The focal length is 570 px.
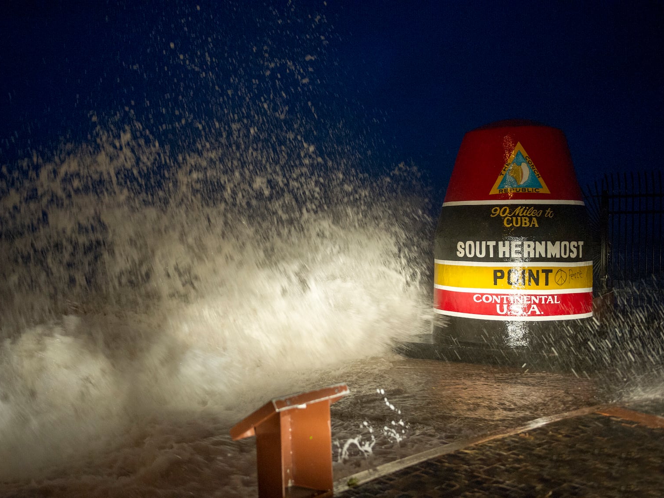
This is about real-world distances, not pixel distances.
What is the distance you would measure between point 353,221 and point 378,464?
7436 millimetres

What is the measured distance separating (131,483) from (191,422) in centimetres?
118

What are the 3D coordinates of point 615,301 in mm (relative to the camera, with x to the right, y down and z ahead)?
(5483, 1022, 11063)

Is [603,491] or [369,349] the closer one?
[603,491]

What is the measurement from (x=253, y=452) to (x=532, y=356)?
12.4 feet

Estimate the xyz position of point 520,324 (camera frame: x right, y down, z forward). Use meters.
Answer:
(2.14, 0.86, 6.49)

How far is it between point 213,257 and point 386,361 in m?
3.45

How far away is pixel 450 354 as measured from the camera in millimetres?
6871

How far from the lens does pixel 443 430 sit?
13.8 ft

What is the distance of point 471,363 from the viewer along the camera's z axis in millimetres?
6718

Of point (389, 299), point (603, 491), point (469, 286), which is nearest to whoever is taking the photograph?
point (603, 491)

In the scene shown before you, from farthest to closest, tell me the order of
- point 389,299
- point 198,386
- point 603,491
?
point 389,299 > point 198,386 > point 603,491

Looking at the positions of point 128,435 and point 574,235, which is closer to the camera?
point 128,435

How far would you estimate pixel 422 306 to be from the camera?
10.3 metres

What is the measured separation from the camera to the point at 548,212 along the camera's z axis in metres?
6.39

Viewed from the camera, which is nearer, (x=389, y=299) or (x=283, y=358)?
(x=283, y=358)

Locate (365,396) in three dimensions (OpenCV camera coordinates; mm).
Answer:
(305, 1350, 5241)

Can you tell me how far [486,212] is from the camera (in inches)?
256

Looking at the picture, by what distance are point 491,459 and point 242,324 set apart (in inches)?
186

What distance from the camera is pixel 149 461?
379cm

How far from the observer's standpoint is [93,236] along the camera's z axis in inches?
353

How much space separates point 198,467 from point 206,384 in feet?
6.90

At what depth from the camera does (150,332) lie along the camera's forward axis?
6408 millimetres
